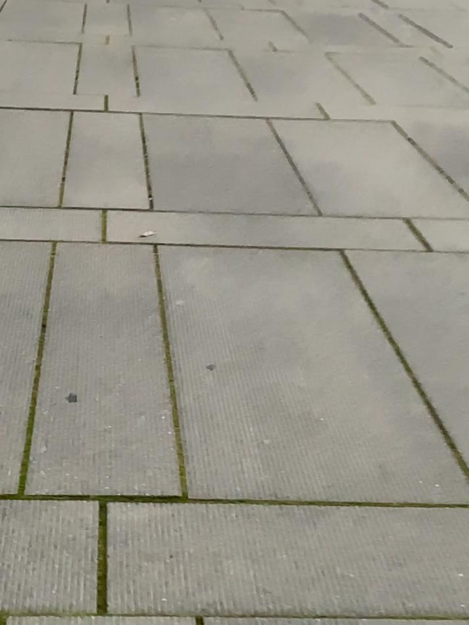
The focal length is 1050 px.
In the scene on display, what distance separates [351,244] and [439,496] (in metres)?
1.66

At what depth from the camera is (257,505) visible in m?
2.56

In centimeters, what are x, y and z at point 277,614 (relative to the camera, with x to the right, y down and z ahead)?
(9, 62, 222)

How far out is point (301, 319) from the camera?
3504 mm

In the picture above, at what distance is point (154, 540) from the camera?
7.88ft

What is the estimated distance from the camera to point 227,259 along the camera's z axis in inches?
154

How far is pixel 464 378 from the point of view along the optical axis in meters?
3.22

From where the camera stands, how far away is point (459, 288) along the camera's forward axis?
3.83 meters

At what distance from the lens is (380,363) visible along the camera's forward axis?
3.26 m

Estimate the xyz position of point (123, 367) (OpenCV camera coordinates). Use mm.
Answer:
(-326, 164, 3106)

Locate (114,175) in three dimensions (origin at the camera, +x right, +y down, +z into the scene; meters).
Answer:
(-0.54, -0.62, 4.67)

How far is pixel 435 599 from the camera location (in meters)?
2.30

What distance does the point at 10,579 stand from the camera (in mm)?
2233
